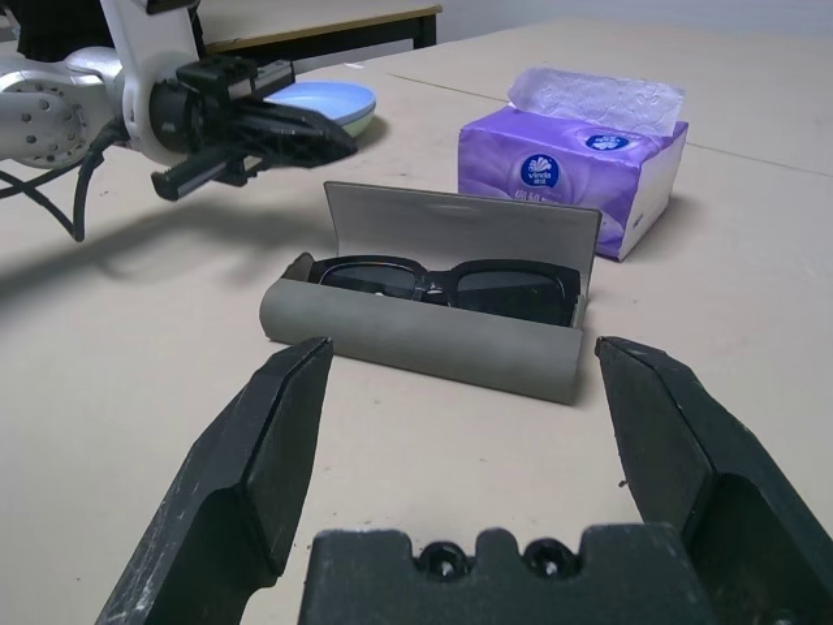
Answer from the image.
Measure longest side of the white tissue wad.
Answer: 0.106 m.
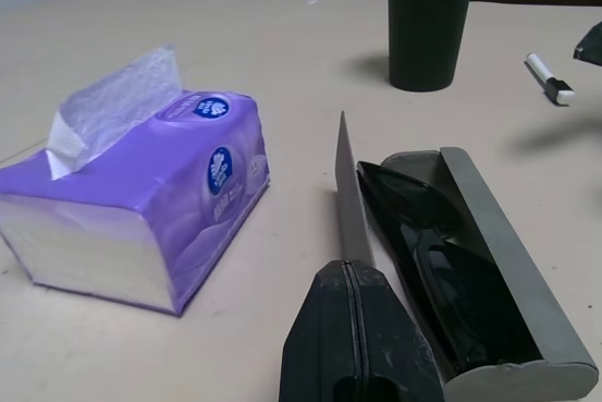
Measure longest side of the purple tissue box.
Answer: 0.145 m.
